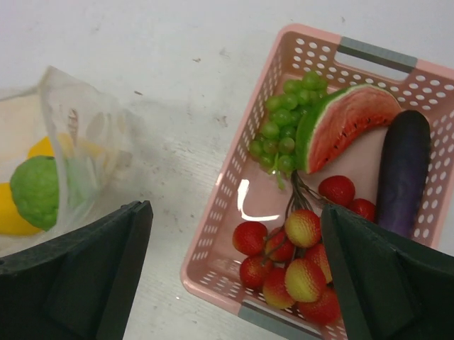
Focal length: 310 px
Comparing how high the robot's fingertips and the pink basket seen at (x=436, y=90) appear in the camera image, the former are lower.
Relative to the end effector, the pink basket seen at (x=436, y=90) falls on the right.
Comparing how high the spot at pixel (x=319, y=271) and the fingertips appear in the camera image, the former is lower.
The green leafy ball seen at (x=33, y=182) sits 21.7 cm from the gripper's fingertips.
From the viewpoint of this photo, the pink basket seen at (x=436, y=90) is 32.6 cm away.
